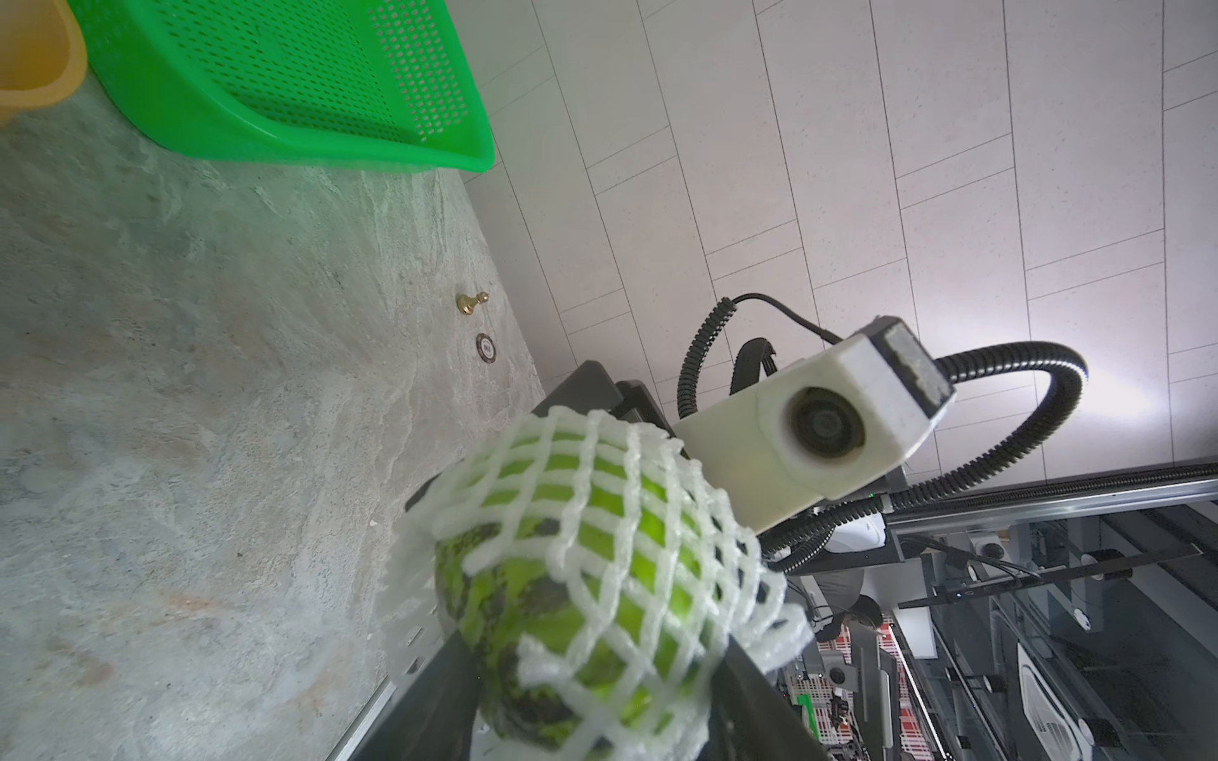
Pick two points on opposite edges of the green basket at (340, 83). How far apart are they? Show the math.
True span ≈ 33.2 cm
Opposite edges: (103, 85), (474, 85)
Apparent span = 474 − 103 = 371 px
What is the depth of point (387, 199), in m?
0.46
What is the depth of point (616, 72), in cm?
56.9
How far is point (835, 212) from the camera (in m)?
0.56
